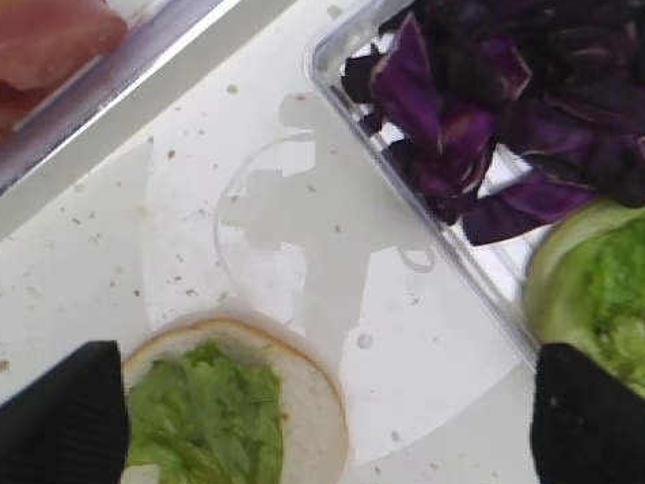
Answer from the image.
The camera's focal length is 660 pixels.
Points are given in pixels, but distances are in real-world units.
The distance of point (116,422) from point (579,301) is about 0.172 m.
Of the pair point (427,89) and point (504,411), the one farther out is point (504,411).
From where the picture was taken, point (579,301) is about 0.233 m away.
The segment joining point (186,248) and point (378,278) has a length of 0.075 m.
The camera is separated from point (456,132) by 0.224 m.
The camera's distance to point (186,248) is greater than its distance to point (116,422) by 0.140 m.
Straight-line distance, point (427,89) to point (456,132): 0.018 m.
Point (378,278) has a depth from the camera of 0.257 m.
